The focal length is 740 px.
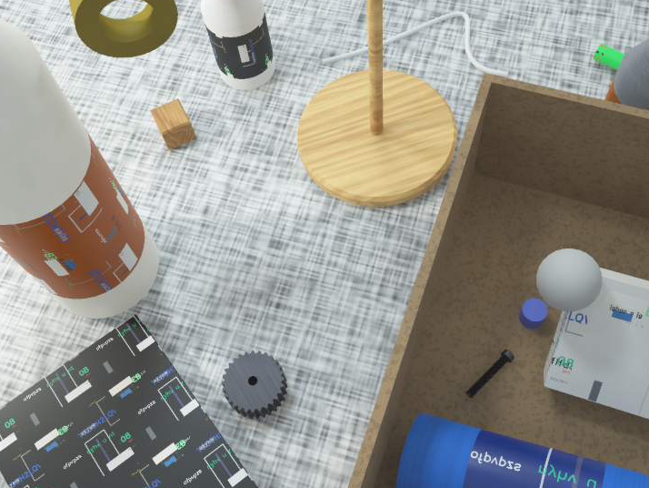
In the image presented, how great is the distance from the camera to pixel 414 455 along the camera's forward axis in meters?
0.454

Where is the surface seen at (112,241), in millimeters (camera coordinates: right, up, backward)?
(-145, 2, -509)

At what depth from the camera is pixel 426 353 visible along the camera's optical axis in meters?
0.544

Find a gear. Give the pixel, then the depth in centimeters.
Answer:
(254, 384), 54.6 centimeters

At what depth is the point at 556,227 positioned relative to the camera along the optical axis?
1.911 feet

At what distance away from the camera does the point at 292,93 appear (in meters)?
0.663

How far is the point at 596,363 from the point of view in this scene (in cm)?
49.1

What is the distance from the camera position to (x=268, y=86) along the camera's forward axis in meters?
0.669

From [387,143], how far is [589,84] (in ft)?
0.618

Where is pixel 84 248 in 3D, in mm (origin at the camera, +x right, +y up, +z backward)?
(-157, -3, -489)

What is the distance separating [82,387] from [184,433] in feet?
0.275

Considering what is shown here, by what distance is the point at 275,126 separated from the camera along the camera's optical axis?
2.127 ft

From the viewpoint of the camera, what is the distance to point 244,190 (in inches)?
24.46

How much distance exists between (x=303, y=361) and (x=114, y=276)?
15.0cm

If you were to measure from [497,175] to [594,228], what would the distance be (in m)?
0.086

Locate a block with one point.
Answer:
(174, 124)

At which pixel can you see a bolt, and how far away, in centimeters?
[490,372], 52.8 centimeters

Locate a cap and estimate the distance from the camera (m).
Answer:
[533,313], 0.536 m

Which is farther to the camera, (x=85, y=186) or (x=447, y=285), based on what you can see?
(x=447, y=285)

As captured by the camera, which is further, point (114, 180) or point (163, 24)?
point (114, 180)

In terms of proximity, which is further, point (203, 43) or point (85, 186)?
point (203, 43)
